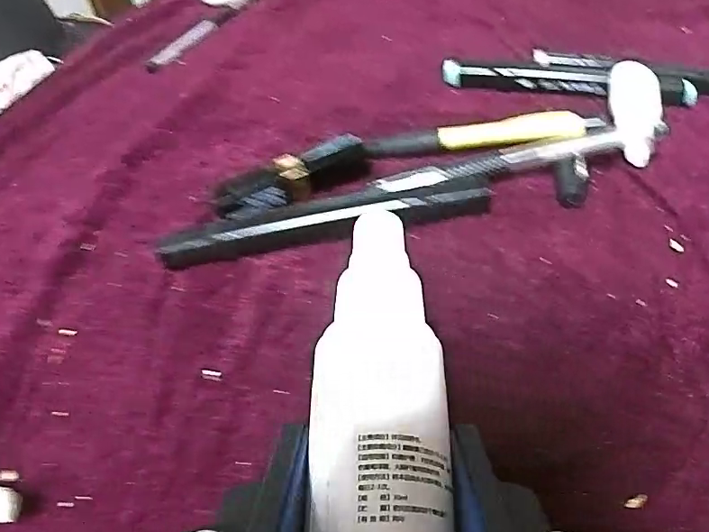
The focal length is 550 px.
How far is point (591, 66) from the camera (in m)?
0.288
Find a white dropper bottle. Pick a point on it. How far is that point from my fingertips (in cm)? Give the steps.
Where the fingertips would meet: at (377, 448), depth ≈ 12.9 cm
White dropper bottle: at (378, 525), depth ≈ 9.3 cm
Forward = object depth - fingertip depth = 9.3 - 12.9 = -3.6 cm
Right of the fingertips ≈ 0.0 cm
Down from the fingertips ≈ 0.5 cm
Straight-line distance = sqrt(forward^2 + right^2 + down^2) = sqrt((-3.6)^2 + 0.0^2 + 0.5^2) = 3.6 cm
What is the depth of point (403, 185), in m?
0.235
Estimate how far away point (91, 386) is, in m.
0.203
